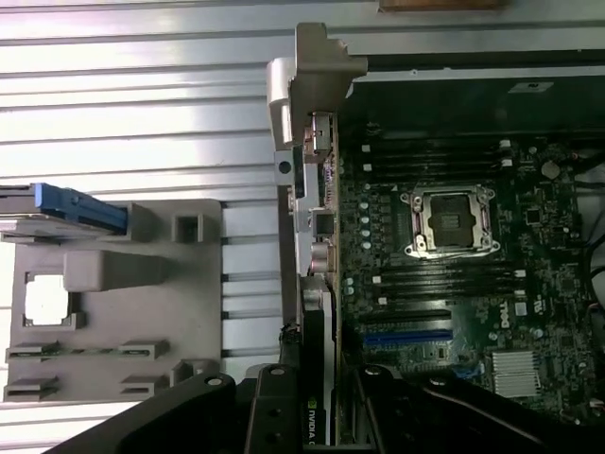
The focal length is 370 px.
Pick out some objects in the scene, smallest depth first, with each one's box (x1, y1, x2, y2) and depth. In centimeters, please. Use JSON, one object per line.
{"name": "white CPU chip", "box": [25, 274, 69, 325], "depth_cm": 37.4}
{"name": "silver heat sink", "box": [493, 351, 540, 398], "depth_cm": 37.5}
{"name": "green computer motherboard", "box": [338, 134, 601, 424], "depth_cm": 38.7}

